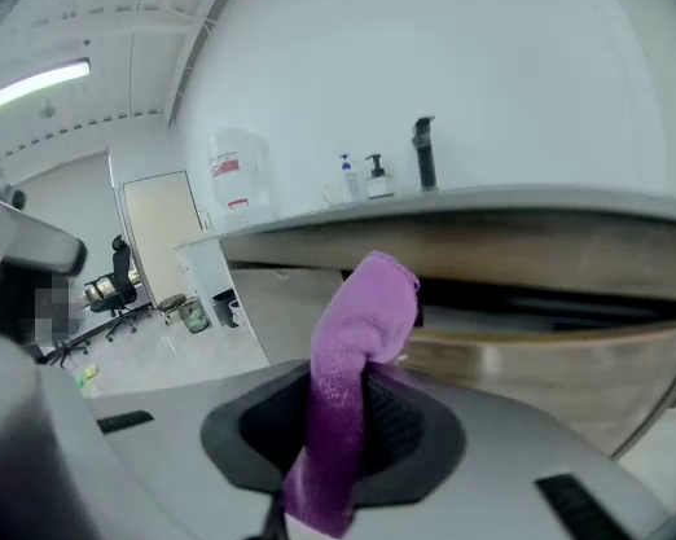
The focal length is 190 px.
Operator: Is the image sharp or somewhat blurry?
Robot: Somewhat blurry
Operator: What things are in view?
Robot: Purple cloth, gripper, open drawer, counter, faucet, pump bottles, office chair, door, ceiling light
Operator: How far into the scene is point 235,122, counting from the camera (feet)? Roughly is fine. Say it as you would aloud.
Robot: Three feet.
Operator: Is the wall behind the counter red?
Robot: No, it's white
